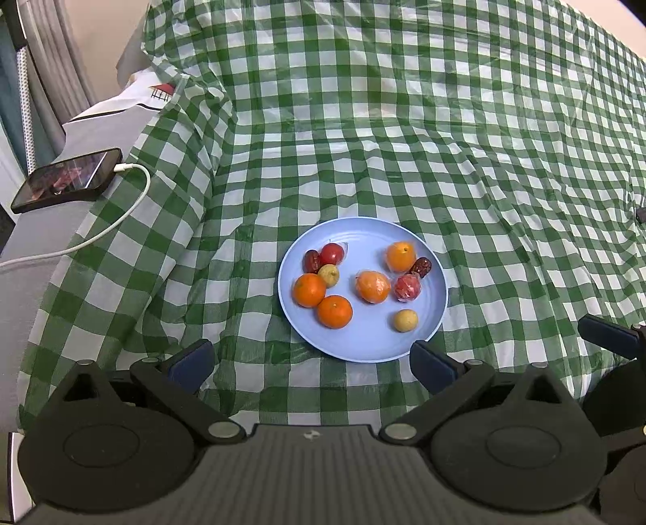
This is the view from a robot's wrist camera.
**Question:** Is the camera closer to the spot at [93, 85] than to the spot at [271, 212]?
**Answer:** nope

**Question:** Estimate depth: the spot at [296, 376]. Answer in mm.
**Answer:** roughly 297 mm

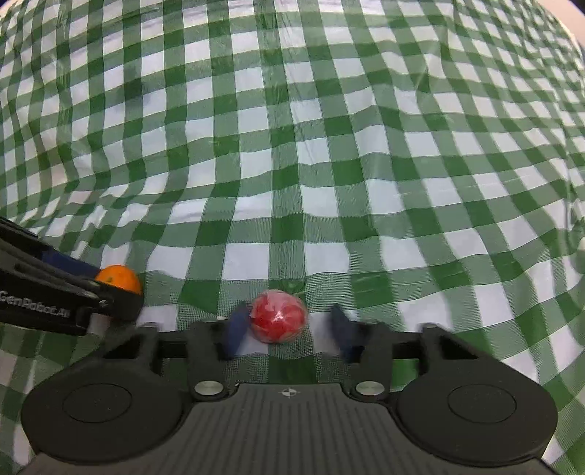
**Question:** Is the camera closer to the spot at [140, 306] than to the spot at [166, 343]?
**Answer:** nope

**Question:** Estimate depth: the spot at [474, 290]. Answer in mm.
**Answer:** roughly 160 mm

